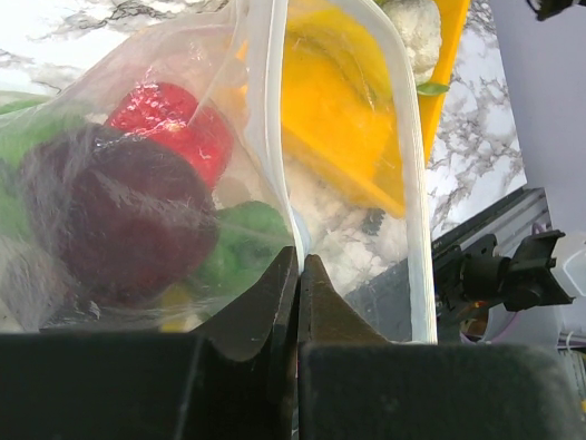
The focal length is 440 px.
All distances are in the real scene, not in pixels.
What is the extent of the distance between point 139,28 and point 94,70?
0.07 meters

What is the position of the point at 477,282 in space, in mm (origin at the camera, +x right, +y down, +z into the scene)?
(248, 84, 575)

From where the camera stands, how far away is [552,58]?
0.70 m

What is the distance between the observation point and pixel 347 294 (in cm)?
47.7

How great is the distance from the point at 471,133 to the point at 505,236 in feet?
0.61

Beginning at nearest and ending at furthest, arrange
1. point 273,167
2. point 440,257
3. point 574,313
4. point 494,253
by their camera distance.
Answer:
1. point 273,167
2. point 440,257
3. point 494,253
4. point 574,313

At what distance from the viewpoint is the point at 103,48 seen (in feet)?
1.10

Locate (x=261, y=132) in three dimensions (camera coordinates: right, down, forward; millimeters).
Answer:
(-10, -28, 137)

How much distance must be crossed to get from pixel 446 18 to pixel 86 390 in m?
0.62

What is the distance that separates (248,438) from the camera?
0.06 metres

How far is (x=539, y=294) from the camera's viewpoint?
49.6 centimetres

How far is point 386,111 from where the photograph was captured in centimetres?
50.9

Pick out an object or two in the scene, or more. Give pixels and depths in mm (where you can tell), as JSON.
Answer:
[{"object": "zipper", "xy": [412, 160], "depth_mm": 215}, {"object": "red pepper", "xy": [175, 125]}, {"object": "zip-top bag", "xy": [91, 81]}, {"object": "green pepper", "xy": [242, 244]}]

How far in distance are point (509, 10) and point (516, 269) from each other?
0.48 m

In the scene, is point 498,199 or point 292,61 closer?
point 292,61

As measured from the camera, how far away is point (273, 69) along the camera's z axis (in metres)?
0.14

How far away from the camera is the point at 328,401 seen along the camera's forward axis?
31 mm

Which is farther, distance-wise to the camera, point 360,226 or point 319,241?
point 360,226
